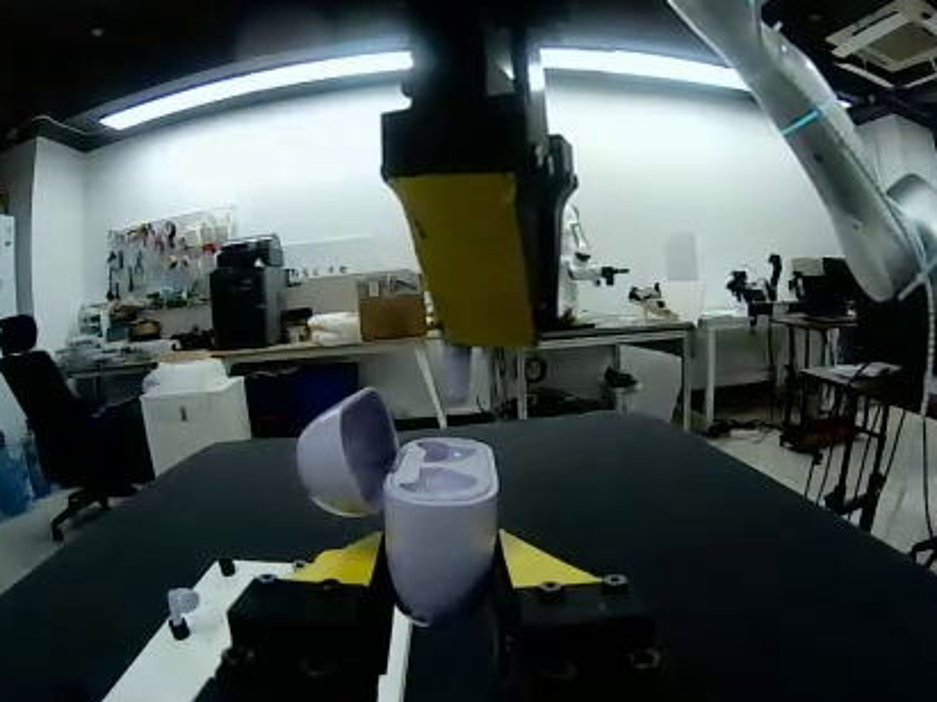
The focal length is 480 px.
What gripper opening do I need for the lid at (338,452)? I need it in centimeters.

Approx. 2.3 cm

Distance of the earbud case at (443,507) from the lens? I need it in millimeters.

Approx. 97 mm

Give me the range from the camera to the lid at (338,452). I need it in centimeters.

Approx. 10.1 cm

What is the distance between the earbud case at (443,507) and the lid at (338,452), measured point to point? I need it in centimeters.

Approx. 2.5 cm

